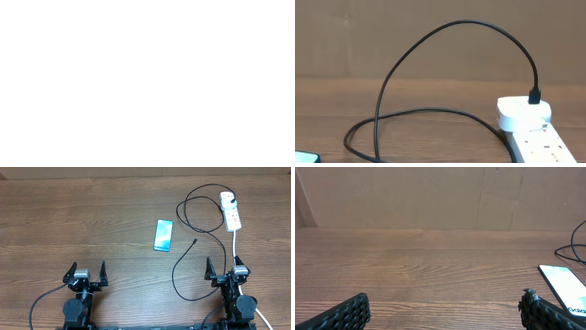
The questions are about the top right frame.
Operator: depth of point <452, 145>
(in cm)
Robot: 43.3 centimetres or so.
Operator: What distance is the strip at <541, 149> from the camera at in cm?
Robot: 38.5 centimetres from the camera.
Operator: Say the depth of point <320, 58>. (in cm)
Robot: About 62.5 centimetres from the camera.
